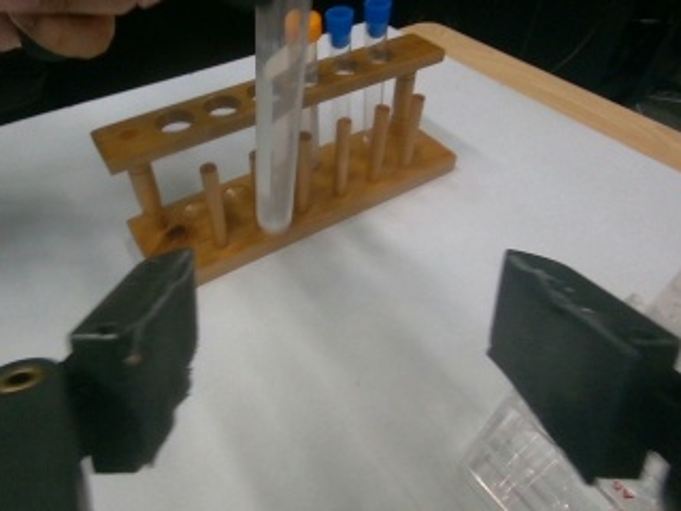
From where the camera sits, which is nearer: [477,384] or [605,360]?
[605,360]

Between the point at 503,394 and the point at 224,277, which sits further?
the point at 224,277

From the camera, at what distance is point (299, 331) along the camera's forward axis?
0.870ft

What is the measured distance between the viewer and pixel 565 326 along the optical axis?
79 mm

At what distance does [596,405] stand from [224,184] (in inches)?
11.59

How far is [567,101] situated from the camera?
0.50 m

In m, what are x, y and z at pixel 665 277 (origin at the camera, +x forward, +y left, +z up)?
(0.307, -0.202, -0.014)

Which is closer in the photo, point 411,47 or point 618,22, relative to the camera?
point 411,47

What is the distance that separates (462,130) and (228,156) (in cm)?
20.4

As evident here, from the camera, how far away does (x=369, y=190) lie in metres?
0.33

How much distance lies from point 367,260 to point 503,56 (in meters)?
0.40

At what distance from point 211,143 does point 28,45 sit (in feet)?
0.65

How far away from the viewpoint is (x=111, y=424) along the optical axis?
0.07 metres

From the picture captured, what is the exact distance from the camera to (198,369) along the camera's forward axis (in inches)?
9.65

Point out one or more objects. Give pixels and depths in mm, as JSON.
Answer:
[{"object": "blue-capped tubes", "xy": [339, 26], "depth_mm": 278}]

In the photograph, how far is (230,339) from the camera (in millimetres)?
259

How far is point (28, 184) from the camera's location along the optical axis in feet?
1.13

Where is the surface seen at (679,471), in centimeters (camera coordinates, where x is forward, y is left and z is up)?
(6.6, -4.5, -2.9)
